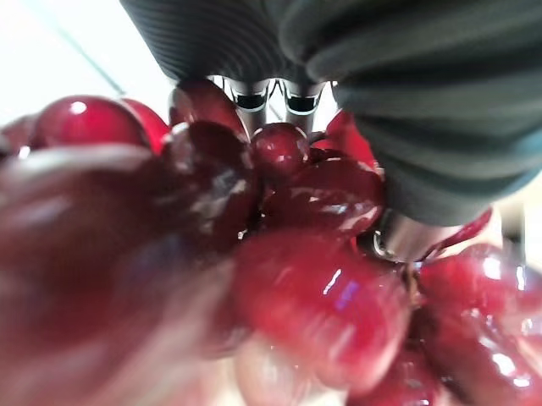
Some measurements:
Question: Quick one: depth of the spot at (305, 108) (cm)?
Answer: 12.7 centimeters

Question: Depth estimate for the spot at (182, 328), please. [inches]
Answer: 2.8 inches

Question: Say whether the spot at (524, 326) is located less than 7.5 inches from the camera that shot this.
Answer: yes

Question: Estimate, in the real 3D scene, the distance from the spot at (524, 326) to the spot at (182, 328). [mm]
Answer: 112 millimeters

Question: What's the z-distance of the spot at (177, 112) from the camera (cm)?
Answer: 8.9 centimeters

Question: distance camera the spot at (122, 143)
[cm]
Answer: 7.6 centimeters

